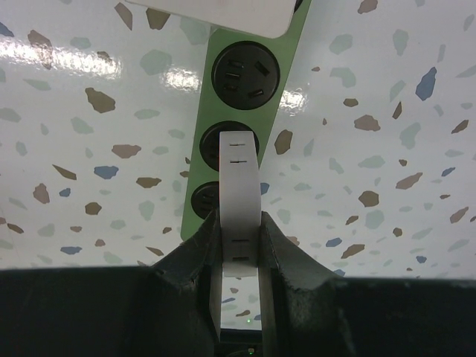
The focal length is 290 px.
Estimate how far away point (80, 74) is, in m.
0.180
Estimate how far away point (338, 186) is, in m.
0.243
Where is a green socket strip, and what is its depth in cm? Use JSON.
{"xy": [213, 111], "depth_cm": 17.0}
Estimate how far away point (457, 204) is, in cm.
26.3
